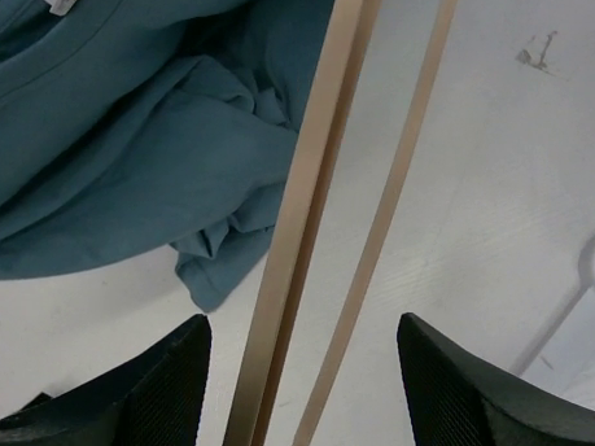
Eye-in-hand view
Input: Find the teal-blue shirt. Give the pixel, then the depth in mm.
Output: (79, 131), 343 mm
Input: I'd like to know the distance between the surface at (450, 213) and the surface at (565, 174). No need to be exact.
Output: about 90 mm
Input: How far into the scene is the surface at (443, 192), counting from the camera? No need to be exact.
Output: about 411 mm
